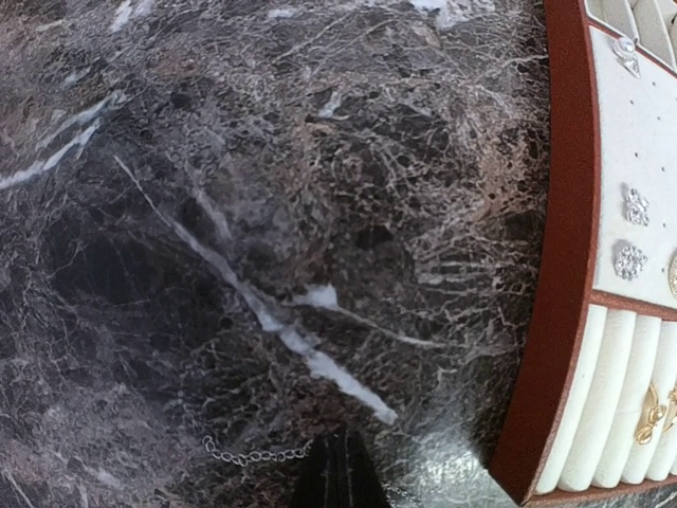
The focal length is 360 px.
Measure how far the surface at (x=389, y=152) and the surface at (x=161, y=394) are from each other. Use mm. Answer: 98
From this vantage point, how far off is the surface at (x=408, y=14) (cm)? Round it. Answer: 10
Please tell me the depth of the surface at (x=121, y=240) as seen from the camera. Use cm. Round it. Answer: 10
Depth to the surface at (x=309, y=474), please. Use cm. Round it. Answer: 7
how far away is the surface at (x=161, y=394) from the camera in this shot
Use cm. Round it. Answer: 9
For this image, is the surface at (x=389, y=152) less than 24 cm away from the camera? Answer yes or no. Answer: Yes
